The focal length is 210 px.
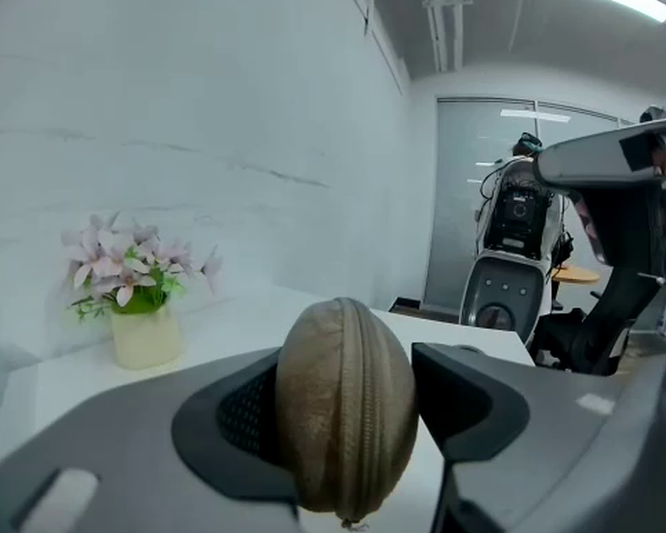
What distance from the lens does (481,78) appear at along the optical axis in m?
1.279

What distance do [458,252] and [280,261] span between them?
1.885 meters

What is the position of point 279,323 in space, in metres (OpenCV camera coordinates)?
(-0.099, 0.105, 0.375)

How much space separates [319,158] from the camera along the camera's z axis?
2.109ft

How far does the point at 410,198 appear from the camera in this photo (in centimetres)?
190.1

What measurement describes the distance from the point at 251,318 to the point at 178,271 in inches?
6.17

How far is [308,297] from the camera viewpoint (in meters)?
0.503

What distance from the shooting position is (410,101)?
1.626m

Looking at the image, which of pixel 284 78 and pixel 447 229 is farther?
pixel 447 229

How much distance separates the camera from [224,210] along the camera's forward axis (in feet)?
1.318

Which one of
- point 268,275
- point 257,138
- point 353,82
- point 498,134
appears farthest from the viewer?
point 498,134

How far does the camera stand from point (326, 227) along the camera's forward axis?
753mm

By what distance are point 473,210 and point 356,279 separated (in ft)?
4.874

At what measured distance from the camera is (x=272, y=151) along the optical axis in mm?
473

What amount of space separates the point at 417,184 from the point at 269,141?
176.9cm

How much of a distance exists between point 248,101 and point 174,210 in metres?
0.293

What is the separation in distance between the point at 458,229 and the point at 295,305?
192.3 cm

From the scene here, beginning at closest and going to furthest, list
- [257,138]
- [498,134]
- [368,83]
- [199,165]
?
1. [199,165]
2. [257,138]
3. [368,83]
4. [498,134]

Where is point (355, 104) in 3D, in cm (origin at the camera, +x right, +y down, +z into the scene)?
(8.9, -72.4, 77.1)

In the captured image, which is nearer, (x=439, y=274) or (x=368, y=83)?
(x=368, y=83)

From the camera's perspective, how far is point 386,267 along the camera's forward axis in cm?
155.6

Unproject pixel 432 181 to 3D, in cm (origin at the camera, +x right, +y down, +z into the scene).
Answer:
(95.2, -81.4, 177.2)
